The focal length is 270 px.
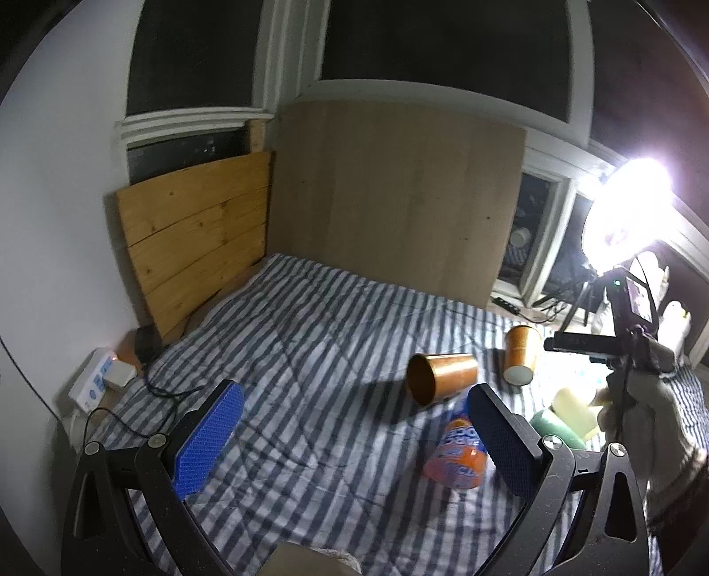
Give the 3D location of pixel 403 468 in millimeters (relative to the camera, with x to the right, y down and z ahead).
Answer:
(57, 196, 271)

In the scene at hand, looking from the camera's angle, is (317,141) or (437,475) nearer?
(437,475)

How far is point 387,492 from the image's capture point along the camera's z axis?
246 mm

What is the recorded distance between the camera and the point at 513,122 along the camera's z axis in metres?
0.401

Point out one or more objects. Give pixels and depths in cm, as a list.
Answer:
- orange-and-blue cup (459,453): 23.2 cm

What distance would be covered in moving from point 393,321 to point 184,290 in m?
0.408

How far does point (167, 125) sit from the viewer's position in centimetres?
33.1

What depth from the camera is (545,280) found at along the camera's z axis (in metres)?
0.566

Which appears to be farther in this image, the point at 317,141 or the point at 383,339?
the point at 317,141

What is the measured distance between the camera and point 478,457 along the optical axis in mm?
226

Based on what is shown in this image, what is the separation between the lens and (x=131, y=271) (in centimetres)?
36.0

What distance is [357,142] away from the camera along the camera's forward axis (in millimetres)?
521

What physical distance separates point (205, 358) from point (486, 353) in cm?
47.6

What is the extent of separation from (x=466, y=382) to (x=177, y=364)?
0.431 meters

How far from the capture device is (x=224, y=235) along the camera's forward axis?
1.748ft

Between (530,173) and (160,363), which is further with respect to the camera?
(530,173)

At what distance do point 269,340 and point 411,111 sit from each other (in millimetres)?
526

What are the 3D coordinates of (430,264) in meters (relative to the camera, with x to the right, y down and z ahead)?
(0.162, -0.078, 0.557)
